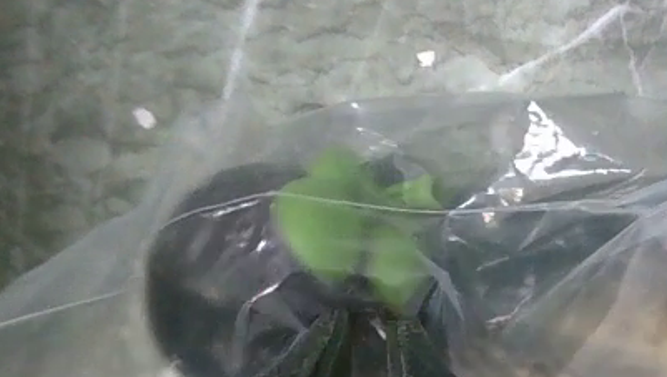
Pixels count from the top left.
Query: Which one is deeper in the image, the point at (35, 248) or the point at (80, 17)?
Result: the point at (35, 248)
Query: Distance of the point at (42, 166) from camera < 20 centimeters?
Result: no
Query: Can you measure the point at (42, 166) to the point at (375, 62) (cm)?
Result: 14 centimeters
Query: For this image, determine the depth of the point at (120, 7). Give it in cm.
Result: 22 centimeters
